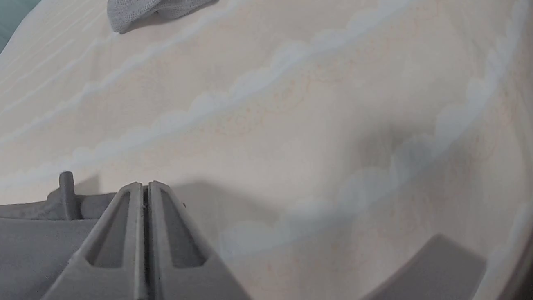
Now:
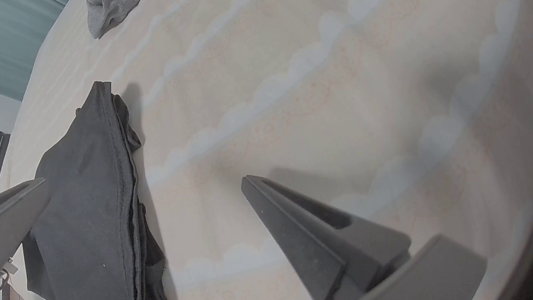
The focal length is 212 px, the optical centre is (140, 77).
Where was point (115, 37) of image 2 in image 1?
[165, 43]
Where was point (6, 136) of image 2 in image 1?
out of view
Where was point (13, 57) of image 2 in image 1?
out of view
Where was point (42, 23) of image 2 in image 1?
out of view
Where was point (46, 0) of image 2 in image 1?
out of view
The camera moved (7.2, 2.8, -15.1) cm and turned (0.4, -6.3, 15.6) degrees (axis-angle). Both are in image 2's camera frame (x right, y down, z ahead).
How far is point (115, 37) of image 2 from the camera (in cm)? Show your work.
Same point in image 1: (165, 43)
Lens distortion: small
Without the rotation = (165, 43) rotated by (-0.4, 6.3, -15.6) degrees = (179, 35)
Shift in x = 179 - 115 = 64 px
Pixels from centre = 179 - 140 = 39 px
Depth = (focal length × move right - pixels from centre × move ahead) / shift = (212 × 7.2 - 39 × (-15.1)) / 64 = (1526.4 - (-588.9)) / 64 = 2115.3 / 64 = 33.1 cm
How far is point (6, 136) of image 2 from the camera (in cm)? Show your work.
Same point in image 1: out of view, so can't triangulate
Depth ≈ 222.9 cm
